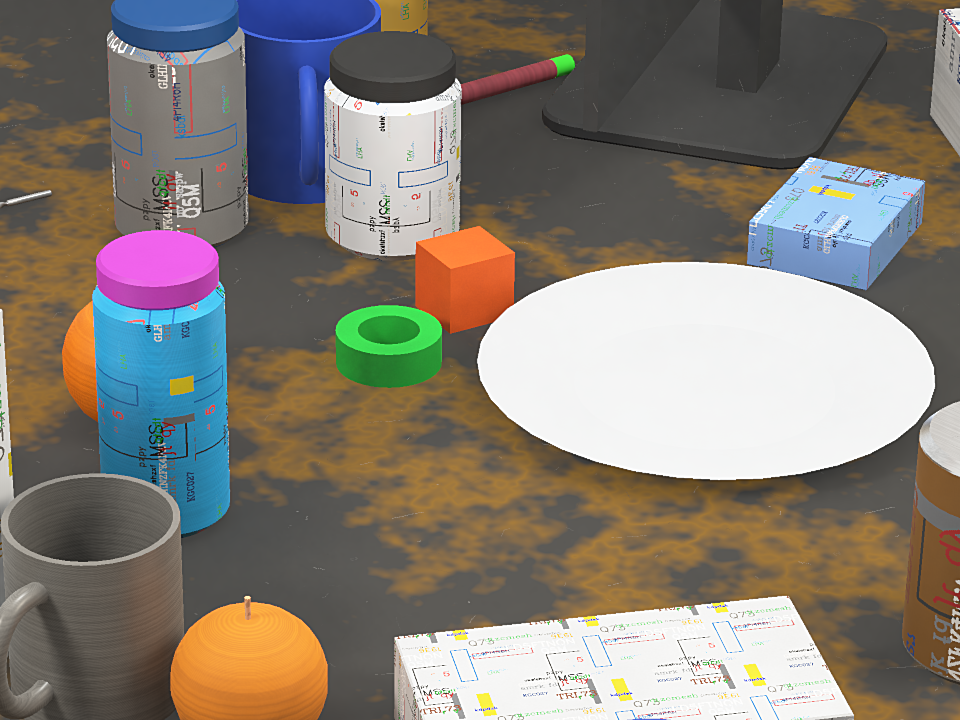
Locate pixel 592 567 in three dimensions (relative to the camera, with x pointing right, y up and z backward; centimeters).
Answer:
(5.2, -9.6, -152.5)

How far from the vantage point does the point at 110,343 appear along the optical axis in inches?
58.82

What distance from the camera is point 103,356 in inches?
59.14

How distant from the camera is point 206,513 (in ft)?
5.043

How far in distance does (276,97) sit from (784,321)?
31.9 centimetres

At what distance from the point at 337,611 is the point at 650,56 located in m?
0.475

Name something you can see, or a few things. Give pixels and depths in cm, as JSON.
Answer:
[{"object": "jar", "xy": [178, 117], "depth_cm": 176.1}, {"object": "monitor", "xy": [715, 79], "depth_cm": 200.2}]

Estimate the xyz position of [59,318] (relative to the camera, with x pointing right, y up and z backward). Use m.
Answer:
(-0.222, 0.022, -1.736)

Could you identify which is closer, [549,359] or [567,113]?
[549,359]

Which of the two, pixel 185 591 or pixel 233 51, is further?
pixel 233 51

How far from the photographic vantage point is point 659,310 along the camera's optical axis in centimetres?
173.7

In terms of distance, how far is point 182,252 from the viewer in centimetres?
150.0

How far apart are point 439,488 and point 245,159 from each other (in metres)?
0.300

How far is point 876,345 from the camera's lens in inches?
66.77

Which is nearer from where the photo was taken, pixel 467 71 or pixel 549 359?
pixel 549 359

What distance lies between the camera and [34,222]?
6.027 ft

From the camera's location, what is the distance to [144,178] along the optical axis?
1782mm

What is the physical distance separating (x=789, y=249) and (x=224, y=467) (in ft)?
1.293
